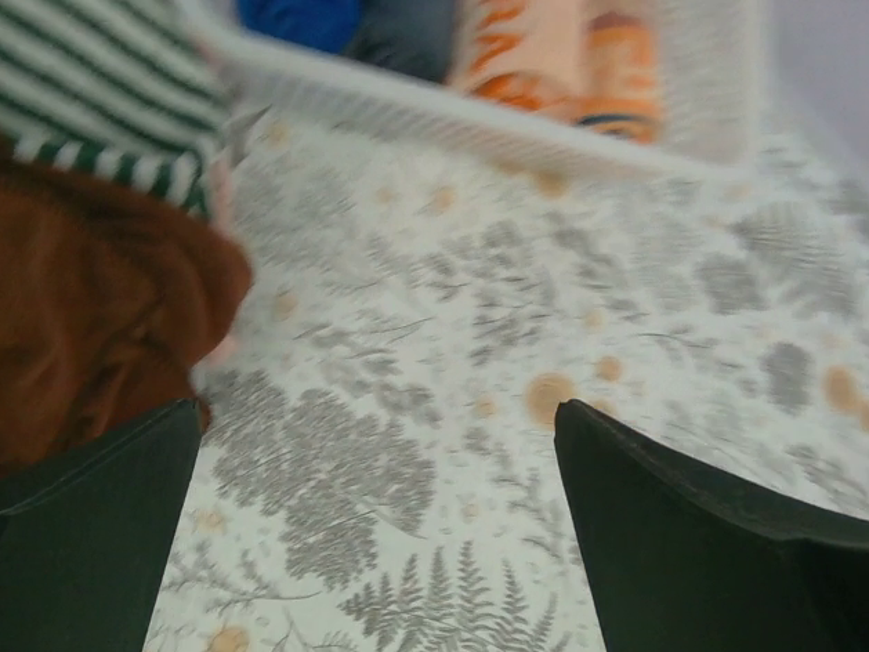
**Looking down the gripper's axis, how far ahead of the tips is the brown cloth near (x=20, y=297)? I need it in centimetres.**
7.1 centimeters.

**is the white basket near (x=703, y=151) left of the jaws
Write 1 for yes and 0 for no.**
0

**Suppose you drive the end effector forward by 10 centimeters. Would you still come up short of the striped towel near (x=80, y=75)? Write 1 for yes and 0 for no.**
1

**Left of the end effector or right of it, where's the brown cloth?**
Left.

